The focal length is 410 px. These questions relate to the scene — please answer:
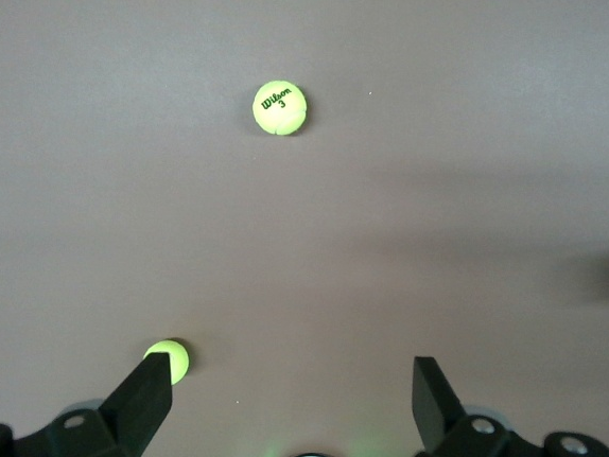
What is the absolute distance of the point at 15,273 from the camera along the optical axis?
0.649m

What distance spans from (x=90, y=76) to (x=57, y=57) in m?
0.049

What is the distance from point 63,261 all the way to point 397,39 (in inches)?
23.13

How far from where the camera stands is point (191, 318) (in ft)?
2.140

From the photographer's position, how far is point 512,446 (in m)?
0.101

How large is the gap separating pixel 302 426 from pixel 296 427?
11 millimetres

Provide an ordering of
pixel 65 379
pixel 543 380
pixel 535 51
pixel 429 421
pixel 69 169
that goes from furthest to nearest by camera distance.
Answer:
pixel 65 379 → pixel 543 380 → pixel 69 169 → pixel 535 51 → pixel 429 421

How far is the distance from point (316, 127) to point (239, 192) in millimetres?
145

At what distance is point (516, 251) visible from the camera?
1.964 feet

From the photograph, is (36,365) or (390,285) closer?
(390,285)

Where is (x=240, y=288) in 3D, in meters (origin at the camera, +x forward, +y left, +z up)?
(0.636, 0.098, -0.093)

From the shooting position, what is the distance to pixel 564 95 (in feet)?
1.782

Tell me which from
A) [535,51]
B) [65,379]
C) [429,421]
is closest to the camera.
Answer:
[429,421]

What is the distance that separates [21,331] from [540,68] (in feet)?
2.860

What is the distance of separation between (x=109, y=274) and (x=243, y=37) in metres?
0.403

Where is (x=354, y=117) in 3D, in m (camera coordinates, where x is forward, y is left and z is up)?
(0.565, -0.070, 0.154)

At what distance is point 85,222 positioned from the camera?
623 millimetres

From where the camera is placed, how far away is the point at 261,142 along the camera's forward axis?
580 millimetres

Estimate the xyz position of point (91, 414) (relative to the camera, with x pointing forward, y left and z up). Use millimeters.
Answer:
(120, 61, -53)

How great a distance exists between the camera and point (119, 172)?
602mm

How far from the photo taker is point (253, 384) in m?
0.676

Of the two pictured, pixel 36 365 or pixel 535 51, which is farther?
pixel 36 365

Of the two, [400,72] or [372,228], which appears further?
[372,228]
